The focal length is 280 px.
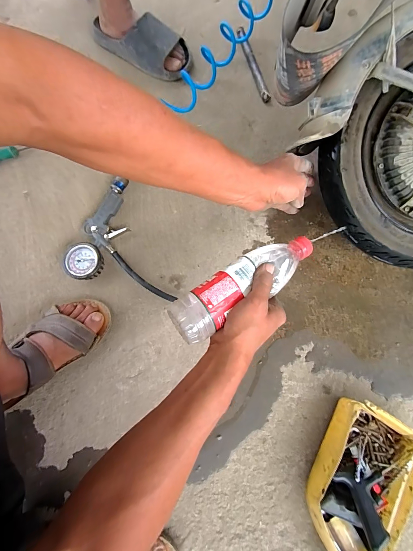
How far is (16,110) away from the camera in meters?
0.203

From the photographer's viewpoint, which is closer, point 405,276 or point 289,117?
point 405,276

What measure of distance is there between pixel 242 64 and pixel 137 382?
29.20 inches

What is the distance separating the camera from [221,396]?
0.994ft

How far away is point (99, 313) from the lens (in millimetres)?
519

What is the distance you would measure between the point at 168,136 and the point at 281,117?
0.454m

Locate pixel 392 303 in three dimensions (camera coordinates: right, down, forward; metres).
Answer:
(0.356, 0.055, 0.523)

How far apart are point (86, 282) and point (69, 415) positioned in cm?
24.7

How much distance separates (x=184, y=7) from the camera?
2.356 feet

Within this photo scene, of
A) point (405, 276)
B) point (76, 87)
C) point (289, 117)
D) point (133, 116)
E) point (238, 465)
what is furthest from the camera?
point (289, 117)

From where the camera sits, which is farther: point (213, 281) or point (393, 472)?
point (393, 472)

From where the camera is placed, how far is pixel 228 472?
0.458m

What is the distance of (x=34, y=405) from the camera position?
49.4 centimetres

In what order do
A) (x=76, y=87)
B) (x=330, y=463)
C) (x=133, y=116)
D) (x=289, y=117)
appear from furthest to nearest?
(x=289, y=117), (x=330, y=463), (x=133, y=116), (x=76, y=87)

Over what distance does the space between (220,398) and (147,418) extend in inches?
3.34

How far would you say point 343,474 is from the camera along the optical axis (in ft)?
1.362

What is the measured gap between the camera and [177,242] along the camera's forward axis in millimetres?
572

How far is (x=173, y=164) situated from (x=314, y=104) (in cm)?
25.8

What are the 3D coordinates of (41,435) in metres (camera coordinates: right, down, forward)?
(-0.291, 0.283, 0.481)

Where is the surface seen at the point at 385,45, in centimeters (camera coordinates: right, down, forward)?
(23.6, -30.3, 37.4)

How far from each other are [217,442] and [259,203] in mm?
403

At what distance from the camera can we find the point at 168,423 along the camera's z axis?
0.290 metres

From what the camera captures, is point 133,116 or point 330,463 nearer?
point 133,116
